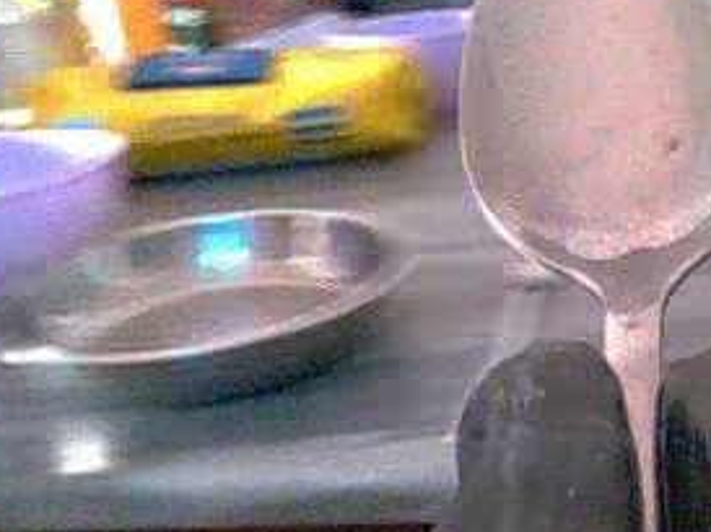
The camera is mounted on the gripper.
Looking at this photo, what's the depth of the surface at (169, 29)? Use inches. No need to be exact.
I'd estimate 33 in.
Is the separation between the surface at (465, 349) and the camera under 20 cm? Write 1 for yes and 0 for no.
0
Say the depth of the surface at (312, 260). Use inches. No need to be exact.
About 18 in.
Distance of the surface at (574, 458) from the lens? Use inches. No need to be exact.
Estimated at 3 in.
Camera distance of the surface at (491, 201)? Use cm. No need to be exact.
Its depth is about 13 cm.
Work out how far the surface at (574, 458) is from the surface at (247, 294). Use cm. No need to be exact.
Straight line: 37 cm.
